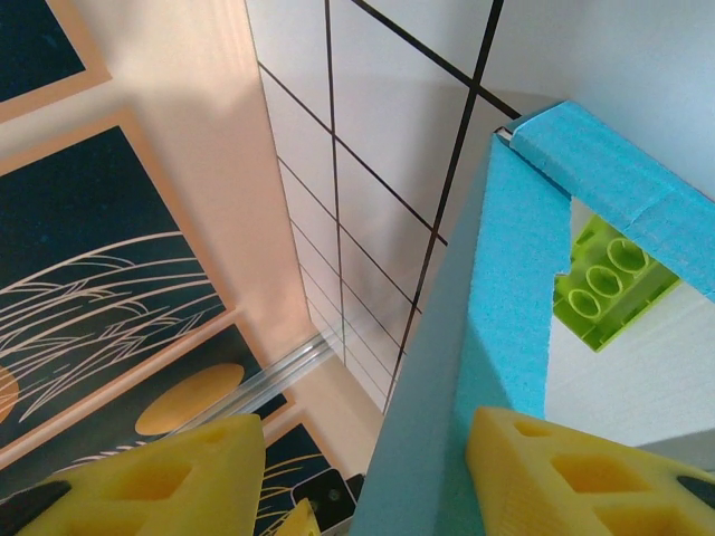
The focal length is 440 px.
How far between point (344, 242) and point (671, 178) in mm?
290

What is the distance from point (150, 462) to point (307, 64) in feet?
0.84

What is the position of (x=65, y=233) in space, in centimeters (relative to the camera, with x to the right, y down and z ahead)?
(-22.7, -3.0, 34.0)

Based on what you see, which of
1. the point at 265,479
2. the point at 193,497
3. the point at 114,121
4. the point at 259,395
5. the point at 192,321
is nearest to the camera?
the point at 193,497

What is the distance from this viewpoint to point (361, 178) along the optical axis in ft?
0.98

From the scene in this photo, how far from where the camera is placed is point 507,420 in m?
0.08

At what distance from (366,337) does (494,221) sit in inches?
15.56

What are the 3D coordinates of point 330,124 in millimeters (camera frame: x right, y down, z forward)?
(-18, -98, 291)

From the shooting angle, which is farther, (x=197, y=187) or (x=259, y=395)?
(x=259, y=395)

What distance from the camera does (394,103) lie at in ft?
0.72

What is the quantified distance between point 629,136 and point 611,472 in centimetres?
10.5

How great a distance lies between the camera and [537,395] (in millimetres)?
108

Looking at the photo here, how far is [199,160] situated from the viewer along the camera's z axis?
370 mm

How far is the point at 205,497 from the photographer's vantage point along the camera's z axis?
63mm

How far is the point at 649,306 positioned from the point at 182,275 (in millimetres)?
425

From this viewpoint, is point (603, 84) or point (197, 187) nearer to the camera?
point (603, 84)

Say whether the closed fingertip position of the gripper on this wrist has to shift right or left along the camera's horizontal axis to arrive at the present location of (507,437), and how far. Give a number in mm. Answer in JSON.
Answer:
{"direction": "right", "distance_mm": 24}

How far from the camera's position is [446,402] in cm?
10.5

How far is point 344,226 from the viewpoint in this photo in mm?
374

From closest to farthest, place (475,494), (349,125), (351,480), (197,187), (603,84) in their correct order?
(475,494), (603,84), (349,125), (351,480), (197,187)

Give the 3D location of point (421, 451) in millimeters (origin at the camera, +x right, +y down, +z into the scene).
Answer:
(16, 43, 106)

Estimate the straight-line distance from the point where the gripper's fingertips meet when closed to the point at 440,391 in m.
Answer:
0.03

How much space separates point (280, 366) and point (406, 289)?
0.53 metres

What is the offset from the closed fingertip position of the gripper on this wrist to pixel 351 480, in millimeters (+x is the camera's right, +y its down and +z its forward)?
(-7, 130, 253)

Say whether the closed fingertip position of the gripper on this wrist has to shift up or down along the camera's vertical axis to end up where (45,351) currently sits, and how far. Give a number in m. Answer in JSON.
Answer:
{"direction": "down", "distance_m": 0.041}

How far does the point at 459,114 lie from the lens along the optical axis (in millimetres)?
186

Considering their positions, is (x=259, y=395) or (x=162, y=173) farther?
(x=259, y=395)
